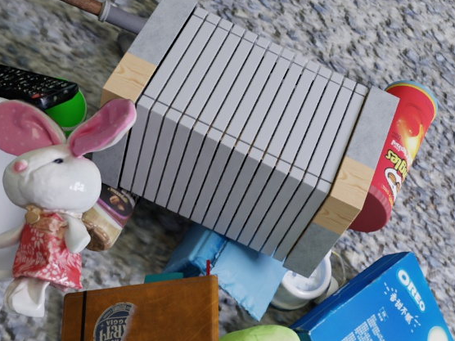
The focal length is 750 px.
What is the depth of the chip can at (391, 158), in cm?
99.1
